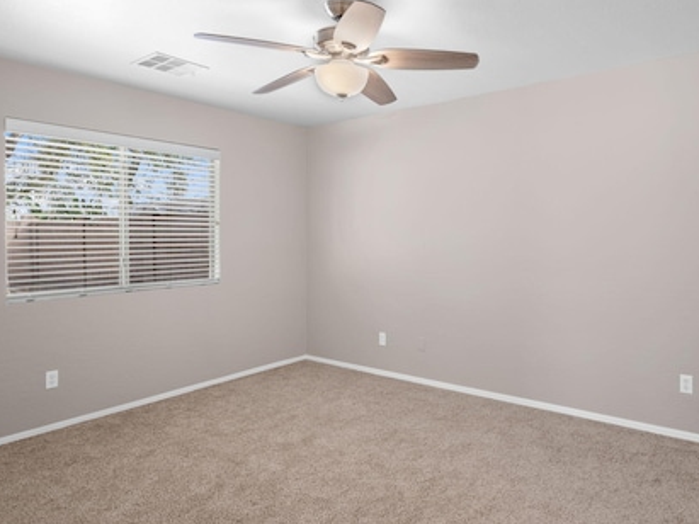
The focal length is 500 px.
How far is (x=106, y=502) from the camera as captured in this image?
8.69 feet

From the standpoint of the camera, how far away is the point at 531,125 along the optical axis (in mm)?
3618

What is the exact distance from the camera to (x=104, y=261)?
3.98 metres

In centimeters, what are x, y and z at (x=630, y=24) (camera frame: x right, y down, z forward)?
(151, -128, 249)

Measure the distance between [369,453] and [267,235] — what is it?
8.33 feet

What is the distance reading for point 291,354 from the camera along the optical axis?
5.25 meters

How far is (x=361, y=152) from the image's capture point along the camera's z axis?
4.79 metres

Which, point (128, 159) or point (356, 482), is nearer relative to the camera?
point (356, 482)

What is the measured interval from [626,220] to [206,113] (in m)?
3.48

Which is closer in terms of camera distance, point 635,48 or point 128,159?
point 635,48

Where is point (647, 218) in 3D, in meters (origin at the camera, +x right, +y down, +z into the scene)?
(1.96, -0.28, 3.09)

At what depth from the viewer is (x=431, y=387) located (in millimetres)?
4307

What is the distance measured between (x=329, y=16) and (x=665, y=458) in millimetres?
3071

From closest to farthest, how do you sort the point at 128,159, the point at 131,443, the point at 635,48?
the point at 635,48 < the point at 131,443 < the point at 128,159

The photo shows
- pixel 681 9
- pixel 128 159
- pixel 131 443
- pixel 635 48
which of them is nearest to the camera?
pixel 681 9

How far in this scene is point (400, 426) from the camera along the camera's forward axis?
3.47 m

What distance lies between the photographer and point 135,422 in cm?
377

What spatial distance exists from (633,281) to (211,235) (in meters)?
3.43

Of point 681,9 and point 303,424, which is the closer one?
point 681,9

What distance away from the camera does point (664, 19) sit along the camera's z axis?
240 centimetres

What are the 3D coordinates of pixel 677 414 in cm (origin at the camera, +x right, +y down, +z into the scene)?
(209, 97, 302)

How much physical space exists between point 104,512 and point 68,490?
36 cm

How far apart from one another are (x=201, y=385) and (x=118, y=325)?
0.89 meters
